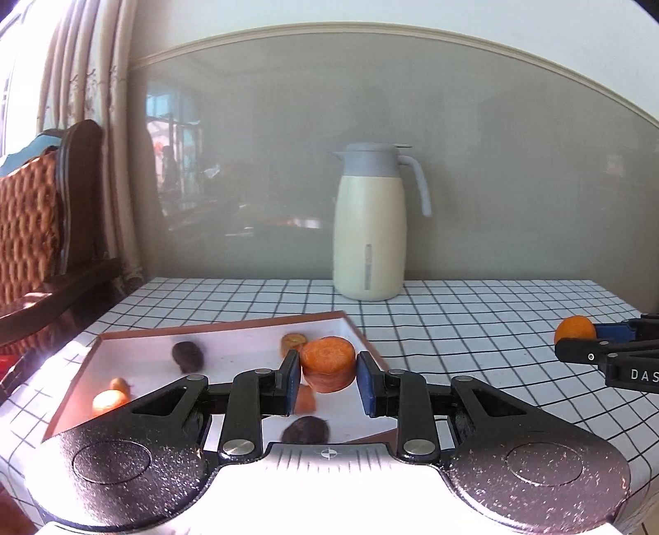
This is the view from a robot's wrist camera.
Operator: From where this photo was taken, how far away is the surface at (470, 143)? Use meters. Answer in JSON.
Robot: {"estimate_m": 0.561}
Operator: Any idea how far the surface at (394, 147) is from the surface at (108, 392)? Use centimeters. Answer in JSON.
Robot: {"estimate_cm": 52.7}
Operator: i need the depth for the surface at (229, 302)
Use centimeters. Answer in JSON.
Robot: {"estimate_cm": 53.2}
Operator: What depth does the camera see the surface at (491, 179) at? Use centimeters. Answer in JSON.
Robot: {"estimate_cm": 58.4}
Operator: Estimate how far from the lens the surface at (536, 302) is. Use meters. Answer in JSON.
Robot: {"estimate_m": 0.519}
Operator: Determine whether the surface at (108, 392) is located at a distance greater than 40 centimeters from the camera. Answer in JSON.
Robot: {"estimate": false}
